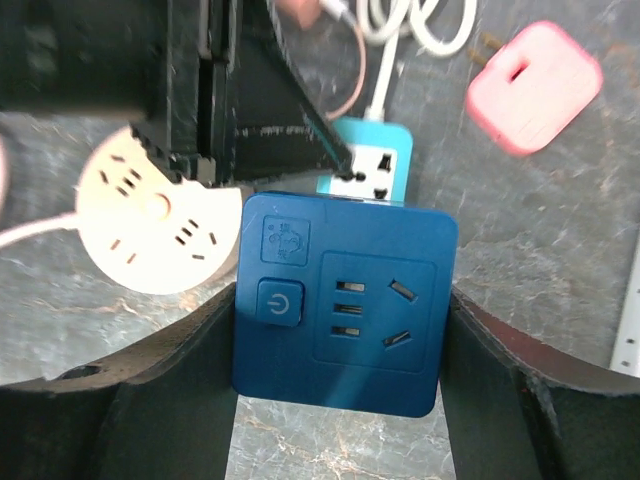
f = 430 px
Query: How much is the width of the pink plug @ column 536, row 84?
A) 0.069 m B) 0.035 m
Result: A)
Query: From where this photo was taken, how far away is the pink plug @ column 536, row 84?
A) 0.245 m B) 0.163 m
Result: A)
